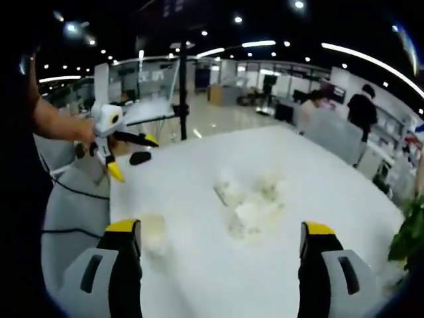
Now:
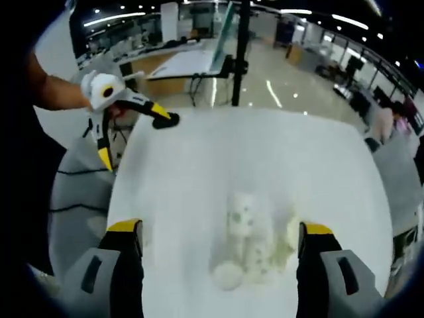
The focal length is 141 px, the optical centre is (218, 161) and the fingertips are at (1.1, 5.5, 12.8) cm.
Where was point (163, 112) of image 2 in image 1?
[155, 140]
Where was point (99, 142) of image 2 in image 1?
[106, 159]
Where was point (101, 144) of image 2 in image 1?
[109, 160]
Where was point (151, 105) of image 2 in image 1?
[144, 135]
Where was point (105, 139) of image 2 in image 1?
[112, 156]
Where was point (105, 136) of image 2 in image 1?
[112, 154]
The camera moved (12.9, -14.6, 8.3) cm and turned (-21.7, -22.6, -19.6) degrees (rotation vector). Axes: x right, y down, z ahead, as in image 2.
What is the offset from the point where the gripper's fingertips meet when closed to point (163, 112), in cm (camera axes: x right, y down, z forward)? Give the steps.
Same point in image 1: (155, 140)
Lens distortion: small
Corrected for the turn = (155, 140) rotated by (21.7, 22.6, 19.6) degrees = (230, 71)
Disparity in x = 230 - 163 = 67 px
Pixels from centre = 230 - 218 = 12 px
Depth = (focal length * move right - pixels from centre * move ahead) / disparity = (141 * 12.9 - 12 * 8.3) / 67 = (1818.9 - 99.6) / 67 = 1719.3 / 67 = 25.7 cm
Right of the camera ~ -11.0 cm
Down from the camera ~ -9.8 cm
Offset = (right, down, depth) - fingertips = (-11.0, -9.8, 25.7) - (1.1, 5.5, 12.8) = (-12.1, -15.3, 12.9) cm
Between the fingers? no
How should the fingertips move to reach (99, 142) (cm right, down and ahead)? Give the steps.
Same point in image 1: (106, 159)
Lens distortion: too large to triangulate
Depth by eye ~ 19.3 cm
Right of the camera ~ -22.6 cm
Down from the camera ~ -3.6 cm
Offset = (right, down, depth) - fingertips = (-22.6, -3.6, 19.3) - (1.1, 5.5, 12.8) = (-23.7, -9.1, 6.5) cm
Between the fingers? no
